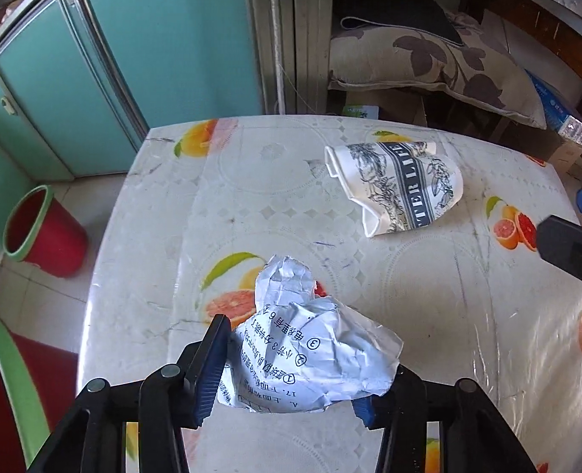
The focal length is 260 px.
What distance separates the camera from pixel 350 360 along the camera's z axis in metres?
0.07

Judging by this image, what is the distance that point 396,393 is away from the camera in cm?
6.3

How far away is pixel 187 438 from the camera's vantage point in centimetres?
11.2

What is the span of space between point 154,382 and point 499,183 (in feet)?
1.01

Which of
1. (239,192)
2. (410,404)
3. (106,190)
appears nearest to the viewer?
(410,404)

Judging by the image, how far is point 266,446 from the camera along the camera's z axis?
4.42 inches

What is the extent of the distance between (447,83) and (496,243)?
362 mm

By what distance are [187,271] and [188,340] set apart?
4.6 cm

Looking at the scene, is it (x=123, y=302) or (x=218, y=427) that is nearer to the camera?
(x=218, y=427)

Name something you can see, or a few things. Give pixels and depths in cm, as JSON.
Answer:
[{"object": "table", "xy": [285, 209], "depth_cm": 18.4}, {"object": "crushed paper cup", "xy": [399, 184], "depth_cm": 15.4}]

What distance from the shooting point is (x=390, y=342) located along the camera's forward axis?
7.4 cm

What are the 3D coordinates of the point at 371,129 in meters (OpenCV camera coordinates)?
(0.077, -0.102, 0.224)

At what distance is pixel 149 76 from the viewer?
0.45 meters

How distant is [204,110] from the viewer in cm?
54.4

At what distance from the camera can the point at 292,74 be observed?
24.0 centimetres

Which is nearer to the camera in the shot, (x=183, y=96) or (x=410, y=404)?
(x=410, y=404)

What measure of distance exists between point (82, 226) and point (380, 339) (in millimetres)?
992

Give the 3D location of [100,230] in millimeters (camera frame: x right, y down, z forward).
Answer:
(-630, -28, 696)
